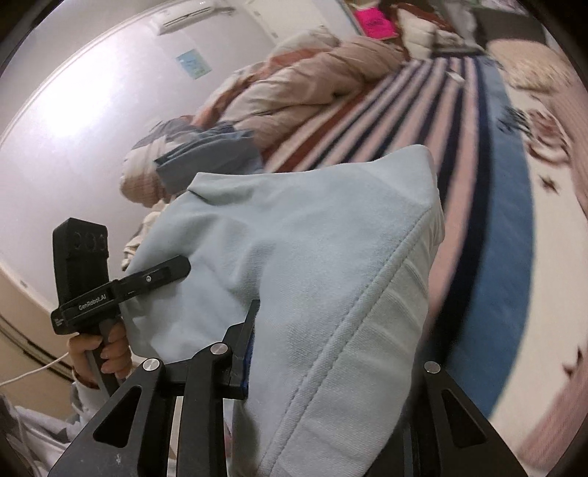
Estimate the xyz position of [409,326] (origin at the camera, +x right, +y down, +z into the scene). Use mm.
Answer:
(46, 29, 74)

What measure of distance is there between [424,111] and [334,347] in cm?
57.2

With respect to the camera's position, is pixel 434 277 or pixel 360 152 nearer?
pixel 434 277

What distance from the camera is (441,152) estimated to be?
0.967 feet

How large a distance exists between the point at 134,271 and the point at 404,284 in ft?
0.680

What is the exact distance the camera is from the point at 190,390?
0.057m

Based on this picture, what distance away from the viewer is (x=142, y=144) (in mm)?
648

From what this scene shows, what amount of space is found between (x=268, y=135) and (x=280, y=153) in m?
0.093

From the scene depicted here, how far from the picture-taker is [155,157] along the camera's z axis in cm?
61.6

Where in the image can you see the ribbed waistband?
(360, 352)

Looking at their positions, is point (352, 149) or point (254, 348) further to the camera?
point (352, 149)

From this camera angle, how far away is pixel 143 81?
1527mm

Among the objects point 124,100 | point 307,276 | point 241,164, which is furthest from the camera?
point 124,100

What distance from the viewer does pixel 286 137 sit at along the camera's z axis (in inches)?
26.46

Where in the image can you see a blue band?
[514,228]

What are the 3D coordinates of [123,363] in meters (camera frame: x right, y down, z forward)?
(-0.179, 0.123, 0.173)

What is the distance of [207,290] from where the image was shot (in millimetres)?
163

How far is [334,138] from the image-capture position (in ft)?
1.674

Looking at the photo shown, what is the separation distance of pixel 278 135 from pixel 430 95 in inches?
19.29
